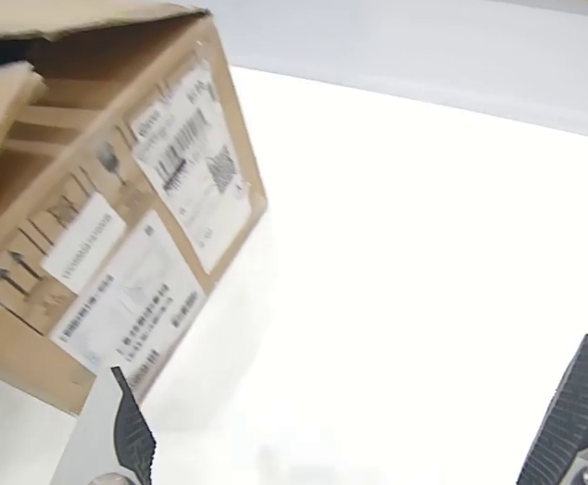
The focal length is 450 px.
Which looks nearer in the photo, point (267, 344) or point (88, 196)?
point (88, 196)

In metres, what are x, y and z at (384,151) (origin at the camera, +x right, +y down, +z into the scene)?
(0.087, -0.085, 0.437)

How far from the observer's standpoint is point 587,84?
1455 mm

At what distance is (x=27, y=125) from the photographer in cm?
27.0

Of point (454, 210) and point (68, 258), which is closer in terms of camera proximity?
point (68, 258)

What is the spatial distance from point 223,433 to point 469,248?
0.759ft

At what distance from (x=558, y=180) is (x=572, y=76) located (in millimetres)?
1435

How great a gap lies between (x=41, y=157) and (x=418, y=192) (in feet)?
0.901

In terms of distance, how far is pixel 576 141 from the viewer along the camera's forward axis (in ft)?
1.307

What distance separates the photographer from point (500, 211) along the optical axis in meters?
0.365

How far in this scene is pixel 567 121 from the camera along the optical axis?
135.9 cm

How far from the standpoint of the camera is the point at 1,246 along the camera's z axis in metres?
0.227

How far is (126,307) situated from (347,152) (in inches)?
9.76

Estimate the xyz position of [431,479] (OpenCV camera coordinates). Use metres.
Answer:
(0.083, 0.147, 0.250)

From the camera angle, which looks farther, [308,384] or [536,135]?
[536,135]

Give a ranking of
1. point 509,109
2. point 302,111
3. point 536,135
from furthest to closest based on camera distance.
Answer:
point 509,109 > point 302,111 > point 536,135

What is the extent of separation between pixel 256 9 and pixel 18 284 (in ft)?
6.898

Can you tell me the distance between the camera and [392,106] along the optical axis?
0.476m

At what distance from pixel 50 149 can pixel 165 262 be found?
10.0cm

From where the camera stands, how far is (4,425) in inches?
13.27

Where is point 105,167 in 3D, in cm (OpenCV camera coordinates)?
(-9.9, -3.8, 26.5)

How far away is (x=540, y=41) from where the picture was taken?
5.392ft

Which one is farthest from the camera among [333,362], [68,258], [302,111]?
[302,111]
